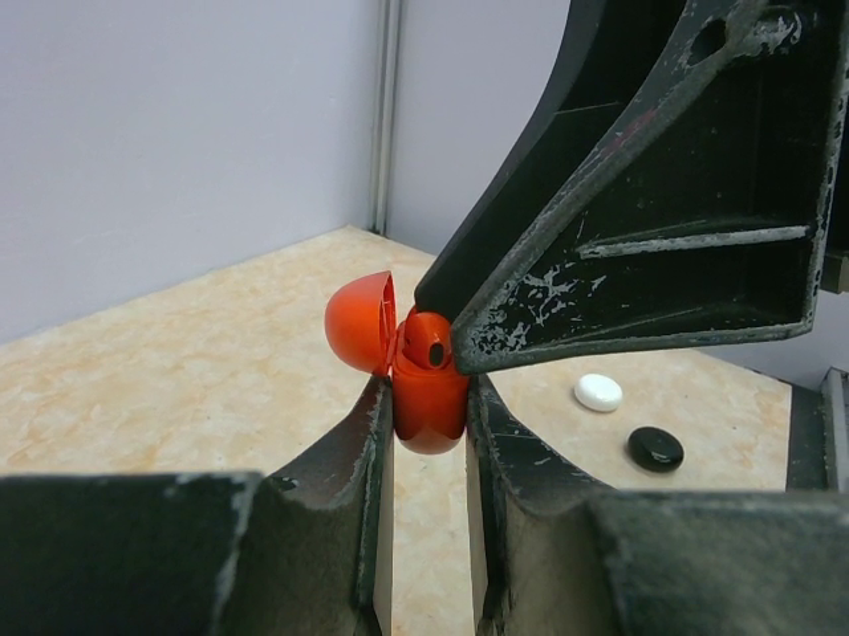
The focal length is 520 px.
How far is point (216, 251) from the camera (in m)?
0.709
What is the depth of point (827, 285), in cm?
11.7
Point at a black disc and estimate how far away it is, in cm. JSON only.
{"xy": [655, 449], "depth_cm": 46.6}
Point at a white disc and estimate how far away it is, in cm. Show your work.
Pixel: (597, 391)
Opposite edges: (575, 385), (621, 400)
Span in the image = sqrt((621 - 575)**2 + (400 - 385)**2) = 48 px
True span ~ 4.7 cm
Distance = focal length * true span / span in the image = 520 * 4.7 / 48 = 50.9 cm
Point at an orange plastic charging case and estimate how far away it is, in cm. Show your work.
Pixel: (411, 351)
Opposite edges: (350, 282), (462, 432)
Span in the image = sqrt((462 - 350)**2 + (432 - 282)**2) = 187 px
True span ~ 4.8 cm
Distance = focal length * true span / span in the image = 520 * 4.8 / 187 = 13.3 cm
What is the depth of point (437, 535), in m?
0.384
